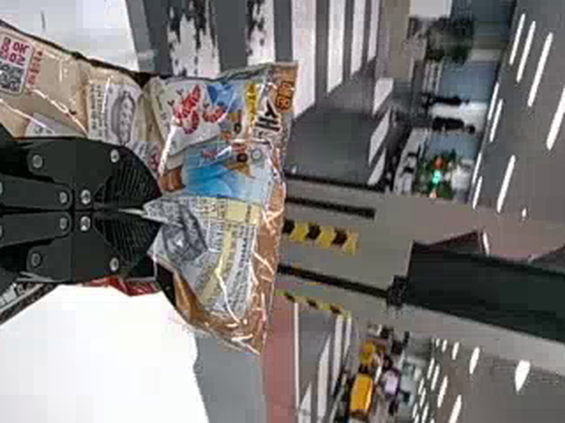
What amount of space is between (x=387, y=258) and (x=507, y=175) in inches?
266.65

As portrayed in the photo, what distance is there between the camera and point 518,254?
2.38 meters

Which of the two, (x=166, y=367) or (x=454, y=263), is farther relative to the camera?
(x=454, y=263)

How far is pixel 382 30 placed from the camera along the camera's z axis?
5.98m

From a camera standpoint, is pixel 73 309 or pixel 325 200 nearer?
pixel 73 309

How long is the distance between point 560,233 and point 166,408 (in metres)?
2.71

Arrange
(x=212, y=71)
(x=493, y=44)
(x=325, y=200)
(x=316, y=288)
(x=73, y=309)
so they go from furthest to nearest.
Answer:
(x=493, y=44) → (x=325, y=200) → (x=316, y=288) → (x=212, y=71) → (x=73, y=309)

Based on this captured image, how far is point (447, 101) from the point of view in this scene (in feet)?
47.42

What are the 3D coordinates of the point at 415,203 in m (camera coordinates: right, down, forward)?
(1.033, -0.062, 2.970)

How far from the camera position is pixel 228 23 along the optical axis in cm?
212.6

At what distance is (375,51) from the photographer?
5.80 metres

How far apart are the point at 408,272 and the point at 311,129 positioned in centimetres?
231.2

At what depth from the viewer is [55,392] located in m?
0.56

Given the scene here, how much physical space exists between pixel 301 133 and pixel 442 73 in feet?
42.88

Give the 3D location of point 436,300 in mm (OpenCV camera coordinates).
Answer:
(660, 382, 1636)

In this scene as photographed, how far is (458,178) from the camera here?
482.57 inches

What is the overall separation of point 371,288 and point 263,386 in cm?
285.6

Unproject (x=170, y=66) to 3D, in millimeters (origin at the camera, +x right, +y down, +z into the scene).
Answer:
(-515, -671, 1750)

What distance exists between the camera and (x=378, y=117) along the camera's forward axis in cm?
706.8

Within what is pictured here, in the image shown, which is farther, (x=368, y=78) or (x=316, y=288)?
(x=368, y=78)

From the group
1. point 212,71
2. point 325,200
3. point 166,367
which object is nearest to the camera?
point 166,367

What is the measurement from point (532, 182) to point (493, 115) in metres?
7.03

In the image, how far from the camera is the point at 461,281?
1.62 m
